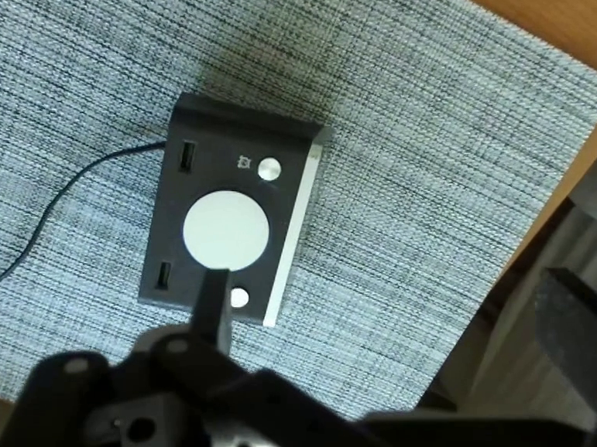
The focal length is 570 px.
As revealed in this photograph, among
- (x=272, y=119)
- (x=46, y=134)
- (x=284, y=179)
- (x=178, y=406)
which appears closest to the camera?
(x=178, y=406)

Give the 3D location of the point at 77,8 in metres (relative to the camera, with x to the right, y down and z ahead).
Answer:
(-0.112, -0.109, 0.283)

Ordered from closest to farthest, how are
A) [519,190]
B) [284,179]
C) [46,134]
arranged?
[284,179], [46,134], [519,190]

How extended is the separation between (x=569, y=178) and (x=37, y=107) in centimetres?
30.4

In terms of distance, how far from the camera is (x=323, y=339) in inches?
14.18

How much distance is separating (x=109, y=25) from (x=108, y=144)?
62 millimetres

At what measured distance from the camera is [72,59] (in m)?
0.290

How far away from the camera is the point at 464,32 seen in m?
0.302

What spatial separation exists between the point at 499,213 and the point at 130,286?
223 millimetres

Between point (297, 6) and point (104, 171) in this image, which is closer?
point (297, 6)

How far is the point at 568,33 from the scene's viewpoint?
12.15 inches

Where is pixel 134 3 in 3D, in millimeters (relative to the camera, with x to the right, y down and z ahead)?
(-83, -112, 284)

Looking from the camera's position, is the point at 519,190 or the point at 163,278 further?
the point at 519,190

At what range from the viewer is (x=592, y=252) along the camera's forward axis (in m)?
0.618

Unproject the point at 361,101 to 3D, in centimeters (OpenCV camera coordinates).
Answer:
(3.4, -6.7, 31.1)

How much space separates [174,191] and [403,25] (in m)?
0.149

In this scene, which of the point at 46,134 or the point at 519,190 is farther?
the point at 519,190

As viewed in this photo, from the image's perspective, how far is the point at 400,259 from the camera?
1.129 feet

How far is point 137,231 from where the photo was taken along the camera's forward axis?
0.327 metres

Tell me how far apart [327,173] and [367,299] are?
0.085m

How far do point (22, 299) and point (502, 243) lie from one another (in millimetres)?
289

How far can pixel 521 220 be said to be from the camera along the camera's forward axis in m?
0.340

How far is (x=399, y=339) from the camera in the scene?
0.364 metres
